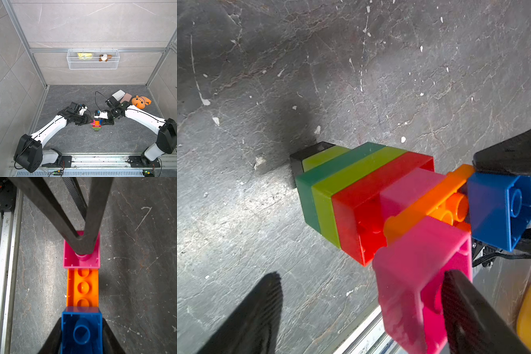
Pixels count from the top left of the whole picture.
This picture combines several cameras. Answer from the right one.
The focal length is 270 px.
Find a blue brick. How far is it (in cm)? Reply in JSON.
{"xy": [498, 211], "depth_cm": 12.1}
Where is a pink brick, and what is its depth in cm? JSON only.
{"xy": [419, 295], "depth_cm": 8.2}
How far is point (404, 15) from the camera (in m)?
0.274
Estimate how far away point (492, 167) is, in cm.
12.6
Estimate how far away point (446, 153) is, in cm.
35.7
